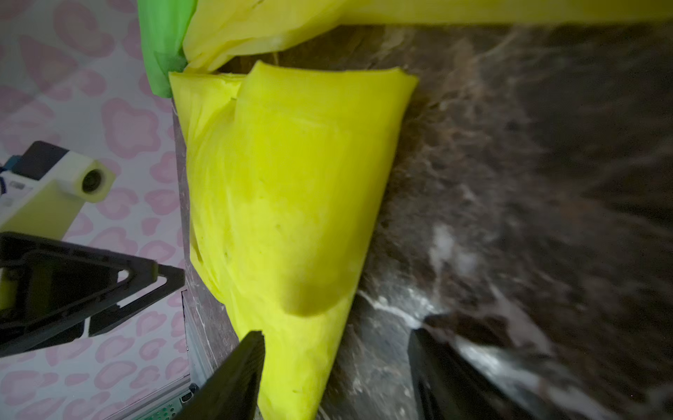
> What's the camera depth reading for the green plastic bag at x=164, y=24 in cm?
about 17.4 centimeters
